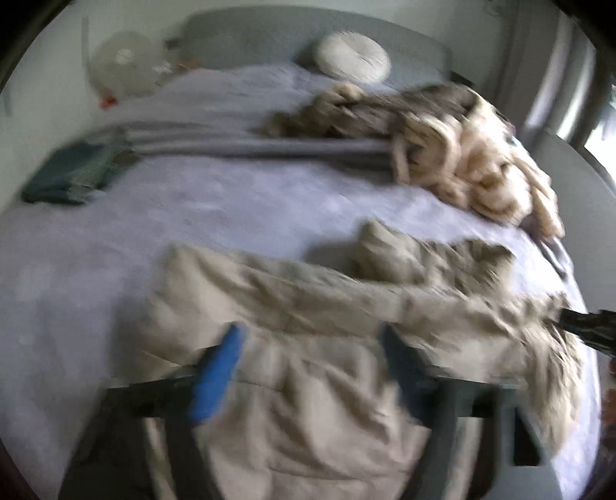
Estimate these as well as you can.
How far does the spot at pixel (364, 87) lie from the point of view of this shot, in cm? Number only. 88
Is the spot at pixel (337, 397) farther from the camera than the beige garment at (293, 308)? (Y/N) N
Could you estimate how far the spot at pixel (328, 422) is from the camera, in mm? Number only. 156
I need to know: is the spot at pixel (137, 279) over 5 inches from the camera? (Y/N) Y
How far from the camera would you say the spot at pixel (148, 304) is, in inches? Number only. 8
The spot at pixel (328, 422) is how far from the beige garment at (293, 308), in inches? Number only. 4
